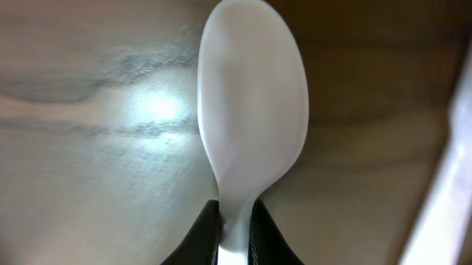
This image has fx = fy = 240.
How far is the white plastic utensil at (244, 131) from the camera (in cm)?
8.0
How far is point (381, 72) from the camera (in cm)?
7.0
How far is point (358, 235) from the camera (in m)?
0.109
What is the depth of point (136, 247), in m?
0.129
